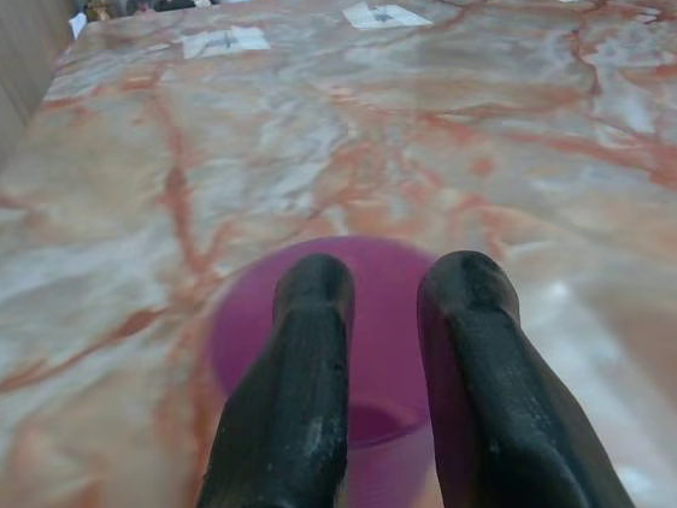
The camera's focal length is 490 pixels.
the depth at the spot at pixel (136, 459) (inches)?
7.8 inches.

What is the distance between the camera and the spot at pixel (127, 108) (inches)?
19.1 inches.

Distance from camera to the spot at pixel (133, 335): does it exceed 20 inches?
No.

